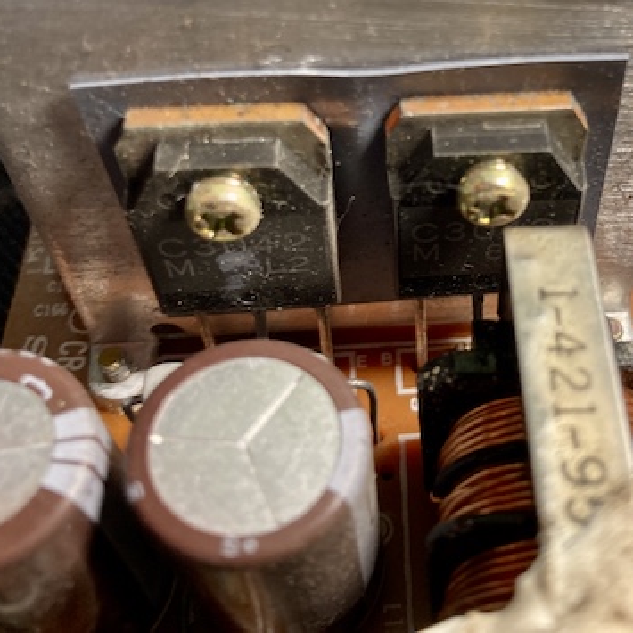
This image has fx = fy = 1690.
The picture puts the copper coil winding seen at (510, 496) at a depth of 0.114 meters.
